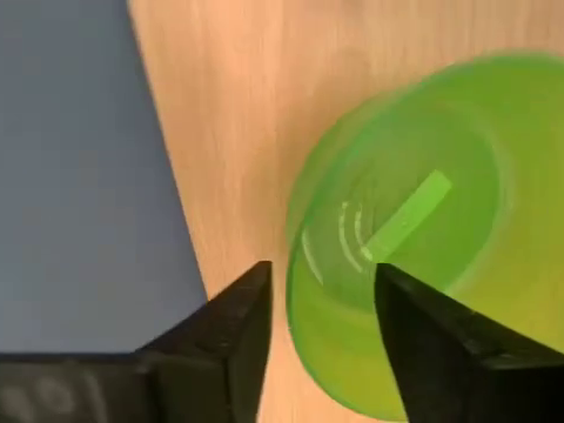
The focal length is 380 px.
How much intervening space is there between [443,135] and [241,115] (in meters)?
0.079

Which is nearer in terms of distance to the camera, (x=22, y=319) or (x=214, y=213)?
(x=214, y=213)

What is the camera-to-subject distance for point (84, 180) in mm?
163

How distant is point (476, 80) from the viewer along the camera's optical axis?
0.140 meters

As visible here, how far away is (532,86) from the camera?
0.142 m

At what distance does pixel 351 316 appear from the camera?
0.521ft

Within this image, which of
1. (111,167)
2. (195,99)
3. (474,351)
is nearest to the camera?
(474,351)

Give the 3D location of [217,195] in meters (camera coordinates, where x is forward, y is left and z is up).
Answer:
(0.139, 0.023, 0.006)

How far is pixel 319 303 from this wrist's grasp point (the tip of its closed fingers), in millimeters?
44

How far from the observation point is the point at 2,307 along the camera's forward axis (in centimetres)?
17.1

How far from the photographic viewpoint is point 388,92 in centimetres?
14.2

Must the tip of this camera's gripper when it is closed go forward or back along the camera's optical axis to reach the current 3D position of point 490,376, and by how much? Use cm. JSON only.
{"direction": "back", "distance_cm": 5.3}

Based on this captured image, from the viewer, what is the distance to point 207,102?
0.424 feet

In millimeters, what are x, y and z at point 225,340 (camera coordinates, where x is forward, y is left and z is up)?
(64, 10, -22)

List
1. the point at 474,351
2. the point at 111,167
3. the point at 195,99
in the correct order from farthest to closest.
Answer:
1. the point at 111,167
2. the point at 195,99
3. the point at 474,351

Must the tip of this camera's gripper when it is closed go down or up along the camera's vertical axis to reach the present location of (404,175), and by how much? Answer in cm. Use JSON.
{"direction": "up", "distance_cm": 3.3}

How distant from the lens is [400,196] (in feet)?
0.499

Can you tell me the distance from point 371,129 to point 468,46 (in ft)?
0.167

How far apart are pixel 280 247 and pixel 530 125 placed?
11.0cm

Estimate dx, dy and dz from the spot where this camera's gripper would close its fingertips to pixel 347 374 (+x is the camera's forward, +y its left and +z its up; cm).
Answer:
(2.6, -1.1, -3.9)

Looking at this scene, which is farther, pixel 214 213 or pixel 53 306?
pixel 53 306

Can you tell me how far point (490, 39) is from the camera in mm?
145

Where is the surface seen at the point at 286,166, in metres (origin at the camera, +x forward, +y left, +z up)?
(0.143, -0.002, 0.017)

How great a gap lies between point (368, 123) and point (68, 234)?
136mm

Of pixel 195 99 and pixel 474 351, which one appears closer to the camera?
pixel 474 351

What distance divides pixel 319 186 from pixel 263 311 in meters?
0.061

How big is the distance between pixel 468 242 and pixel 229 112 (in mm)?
116
